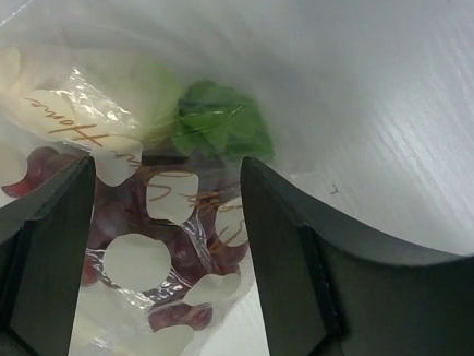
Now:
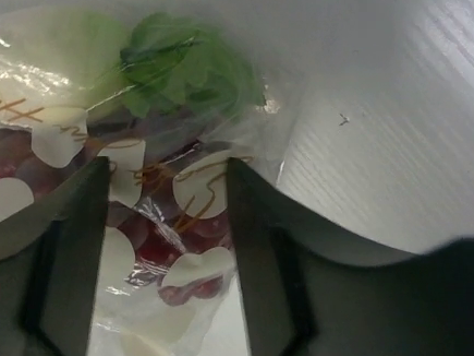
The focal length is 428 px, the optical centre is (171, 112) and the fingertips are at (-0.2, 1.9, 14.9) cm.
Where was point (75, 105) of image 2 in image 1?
[134, 137]
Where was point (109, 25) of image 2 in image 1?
[174, 79]
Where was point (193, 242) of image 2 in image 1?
[217, 265]
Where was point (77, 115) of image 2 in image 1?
[134, 146]
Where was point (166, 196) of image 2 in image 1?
[210, 220]
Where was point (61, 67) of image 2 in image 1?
[132, 104]
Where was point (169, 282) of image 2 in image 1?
[187, 299]
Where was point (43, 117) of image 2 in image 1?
[103, 142]
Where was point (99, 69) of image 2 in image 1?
[162, 112]
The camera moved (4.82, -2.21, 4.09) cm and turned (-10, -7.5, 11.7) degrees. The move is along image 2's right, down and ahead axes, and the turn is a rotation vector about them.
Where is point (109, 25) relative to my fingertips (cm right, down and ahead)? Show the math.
Same point in image 1: (174, 79)
Lens distortion: small
Without the rotation = (174, 79) rotated by (10, 7.5, -11.7) degrees = (216, -4)
Parallax in x = 216 - 109 = 107 px
Pixels from centre = 216 - 171 = 45 px
Depth = (focal length * move right - pixels from centre * move ahead) / parallax = (428 * 4.82 - 45 * 4.09) / 107 = (2062.96 - 184.05) / 107 = 1878.91 / 107 = 17.6 cm
Right of the camera = (x - centre x) * depth / focal length = (109 - 171) * 17.6 / 428 = -2.5 cm
Down from the camera = (y - centre y) * depth / focal length = (25 - 112) * 17.6 / 428 = -3.6 cm
Offset = (right, down, depth) - fingertips = (-2.5, -3.6, 17.6) - (-0.2, 1.9, 14.9) = (-2.3, -5.5, 2.7) cm
Between the fingers? no
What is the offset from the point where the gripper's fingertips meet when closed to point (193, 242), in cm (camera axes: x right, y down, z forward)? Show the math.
Same point in image 1: (217, 265)
Lens distortion: small
Without the rotation = (217, 265) rotated by (10, 7.5, -11.7) degrees = (294, 171)
Parallax in x = 294 - 193 = 101 px
Pixels from centre = 294 - 171 = 123 px
Depth = (focal length * move right - pixels from centre * move ahead) / parallax = (428 * 4.82 - 123 * 4.09) / 101 = (2062.96 - 503.07) / 101 = 1559.89 / 101 = 15.4 cm
Right of the camera = (x - centre x) * depth / focal length = (193 - 171) * 15.4 / 428 = 0.8 cm
Down from the camera = (y - centre y) * depth / focal length = (242 - 112) * 15.4 / 428 = 4.7 cm
Offset = (right, down, depth) - fingertips = (0.8, 4.7, 15.4) - (-0.2, 1.9, 14.9) = (1.0, 2.8, 0.5) cm
Between the fingers? no
